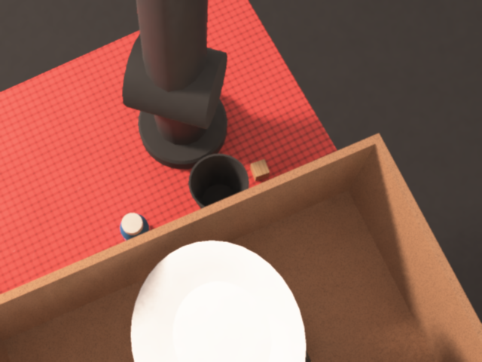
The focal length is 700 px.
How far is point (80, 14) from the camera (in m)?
2.209
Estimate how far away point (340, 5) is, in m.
2.236
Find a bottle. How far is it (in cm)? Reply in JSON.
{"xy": [133, 225], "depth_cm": 101.9}
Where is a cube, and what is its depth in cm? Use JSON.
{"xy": [260, 170], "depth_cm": 111.7}
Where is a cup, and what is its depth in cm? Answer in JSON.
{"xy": [217, 179], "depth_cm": 111.0}
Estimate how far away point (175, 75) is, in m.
0.897
